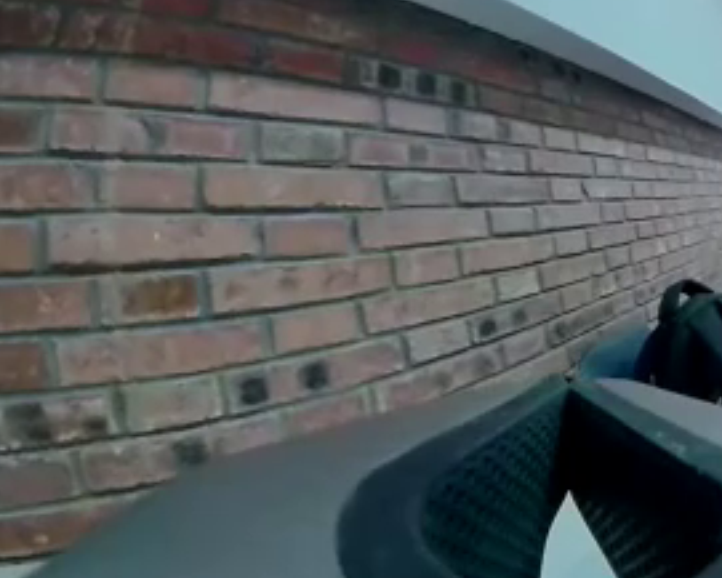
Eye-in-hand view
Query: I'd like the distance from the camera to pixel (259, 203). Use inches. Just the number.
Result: 20.7
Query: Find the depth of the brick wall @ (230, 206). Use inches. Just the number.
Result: 20.2
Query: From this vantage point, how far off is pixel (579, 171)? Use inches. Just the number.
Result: 30.3
